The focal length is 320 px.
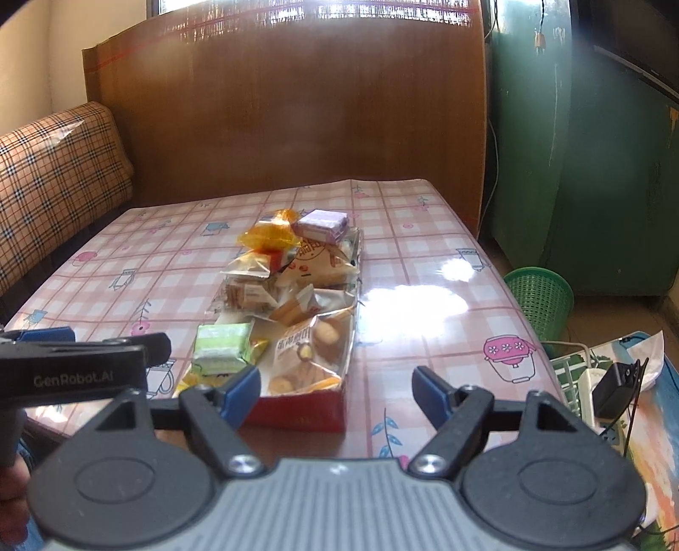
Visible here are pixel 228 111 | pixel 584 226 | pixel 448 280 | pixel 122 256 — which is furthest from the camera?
pixel 228 111

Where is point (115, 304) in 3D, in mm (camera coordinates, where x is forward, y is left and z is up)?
(399, 349, -14)

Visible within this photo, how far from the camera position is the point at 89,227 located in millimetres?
963

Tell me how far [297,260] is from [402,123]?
0.957 meters

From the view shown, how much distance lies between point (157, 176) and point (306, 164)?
67.0 centimetres

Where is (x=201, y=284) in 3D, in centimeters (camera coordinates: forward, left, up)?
(42.7, 20.2, 1.7)

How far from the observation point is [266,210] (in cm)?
62.7

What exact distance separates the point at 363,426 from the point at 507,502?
0.217 m

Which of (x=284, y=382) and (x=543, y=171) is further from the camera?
(x=543, y=171)

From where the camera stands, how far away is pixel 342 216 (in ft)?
1.190

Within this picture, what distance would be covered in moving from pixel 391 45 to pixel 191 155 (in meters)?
0.897

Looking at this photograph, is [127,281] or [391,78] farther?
[391,78]

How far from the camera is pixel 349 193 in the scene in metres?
0.678

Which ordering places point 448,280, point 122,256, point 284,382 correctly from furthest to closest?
point 122,256 → point 448,280 → point 284,382

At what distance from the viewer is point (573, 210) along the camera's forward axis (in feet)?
2.233

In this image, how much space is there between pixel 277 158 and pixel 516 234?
91.6 cm

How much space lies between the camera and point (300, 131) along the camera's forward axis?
106.7cm

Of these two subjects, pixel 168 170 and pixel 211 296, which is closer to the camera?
pixel 211 296

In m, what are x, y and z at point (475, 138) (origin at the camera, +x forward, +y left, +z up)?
(1.031, -0.517, 0.609)

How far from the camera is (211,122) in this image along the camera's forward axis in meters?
1.039

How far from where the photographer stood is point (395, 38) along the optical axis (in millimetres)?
852

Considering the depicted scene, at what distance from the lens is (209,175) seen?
3.784 ft

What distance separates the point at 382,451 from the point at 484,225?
1229mm
